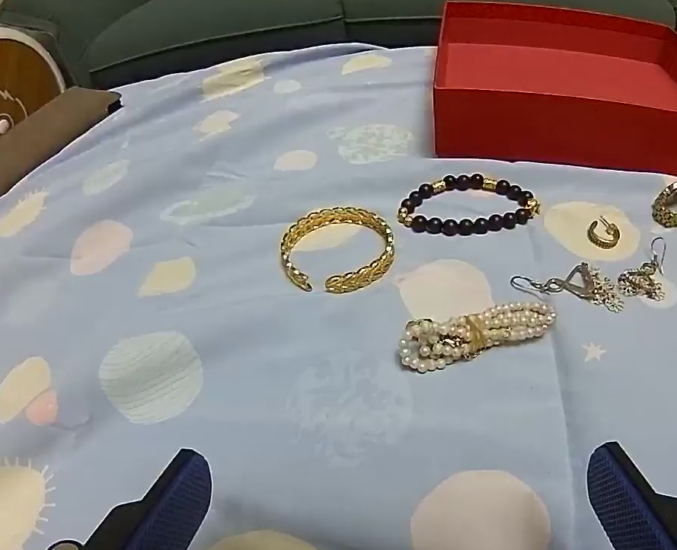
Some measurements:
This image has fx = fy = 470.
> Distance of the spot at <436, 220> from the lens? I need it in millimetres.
239
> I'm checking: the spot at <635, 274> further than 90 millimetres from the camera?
Yes.
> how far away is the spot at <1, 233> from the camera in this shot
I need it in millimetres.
342
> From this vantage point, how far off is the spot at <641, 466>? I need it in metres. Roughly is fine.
0.14
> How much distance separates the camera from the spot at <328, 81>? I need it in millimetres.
406
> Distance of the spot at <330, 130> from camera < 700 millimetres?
Yes.
